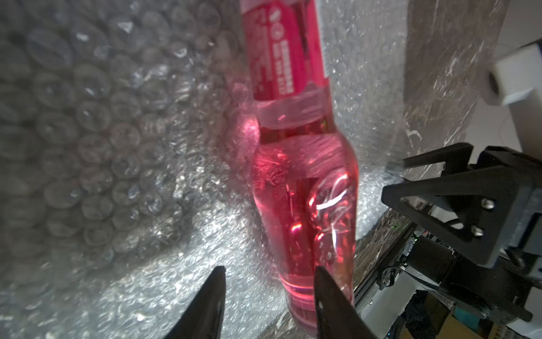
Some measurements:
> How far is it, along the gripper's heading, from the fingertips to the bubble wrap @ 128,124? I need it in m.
0.011 metres
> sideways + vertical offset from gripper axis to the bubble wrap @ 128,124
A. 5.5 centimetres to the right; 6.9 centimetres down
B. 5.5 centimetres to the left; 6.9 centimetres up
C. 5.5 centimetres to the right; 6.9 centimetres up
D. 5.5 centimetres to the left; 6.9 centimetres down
B
